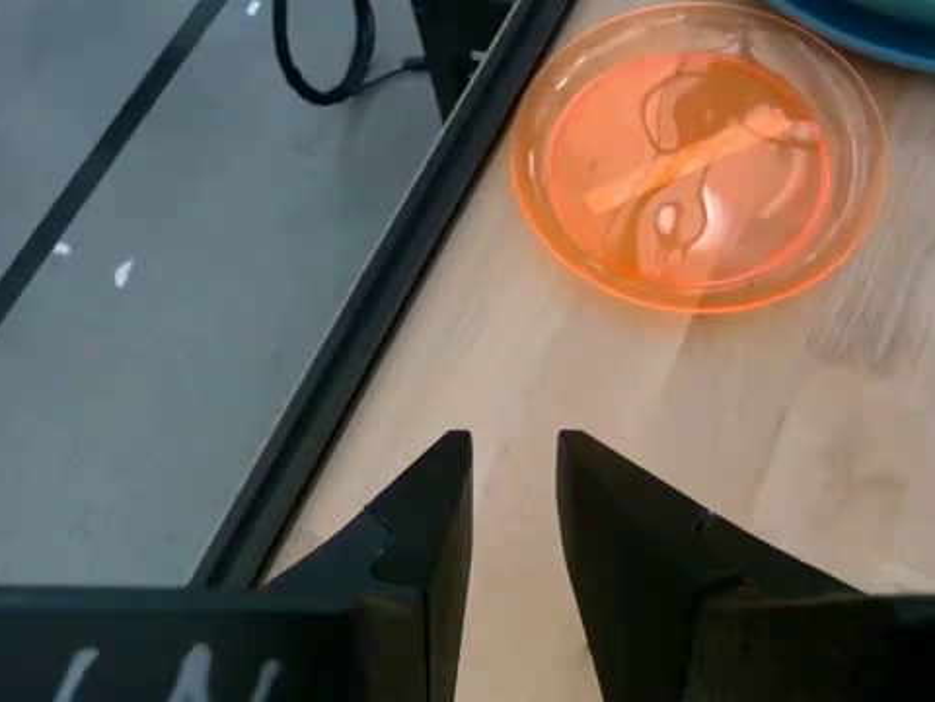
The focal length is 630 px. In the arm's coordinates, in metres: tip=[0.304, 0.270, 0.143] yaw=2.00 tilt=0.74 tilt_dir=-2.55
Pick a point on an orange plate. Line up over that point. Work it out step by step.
Orange plate: at (692, 164)
Spot straight below the gripper: (544, 546)
Gap right in the picture: about 0.074 m
Gap up in the picture: about 0.163 m
Picture right, in the arm's axes = (cos(yaw), sin(yaw)) = (cos(2.00), sin(2.00)) = (-0.416, 0.909)
Picture up, in the arm's axes = (-sin(yaw), cos(yaw)) = (-0.909, -0.416)
Move = gap right * picture right + gap up * picture up = 0.074 * (-0.416, 0.909) + 0.163 * (-0.909, -0.416) = (-0.179, -0.001) m
Goal = tip + move = (0.304, 0.270) + (-0.179, -0.001) = (0.125, 0.269) m
Length of the move = sqrt((-0.179)^2 + (-0.001)^2) = 0.179 m
Lined up before moving (within 0.02 m)? 0.179 >= 0.02, so no
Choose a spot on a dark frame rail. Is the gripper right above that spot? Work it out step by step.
Dark frame rail: at (363, 371)
Spot straight below the gripper: (544, 546)
Gap right in the picture: about -0.072 m
Gap up in the picture: about 0.070 m
Picture right, in the arm's axes = (cos(yaw), sin(yaw)) = (cos(2.00), sin(2.00)) = (-0.416, 0.909)
Picture up, in the arm's axes = (-sin(yaw), cos(yaw)) = (-0.909, -0.416)
Move = gap right * picture right + gap up * picture up = -0.072 * (-0.416, 0.909) + 0.070 * (-0.909, -0.416) = (-0.034, -0.095) m
Goal = tip + move = (0.304, 0.270) + (-0.034, -0.095) = (0.270, 0.175) m
Length of the move = sqrt((-0.034)^2 + (-0.095)^2) = 0.101 m
Lined up (within 0.02 m)? 0.101 >= 0.02, so no
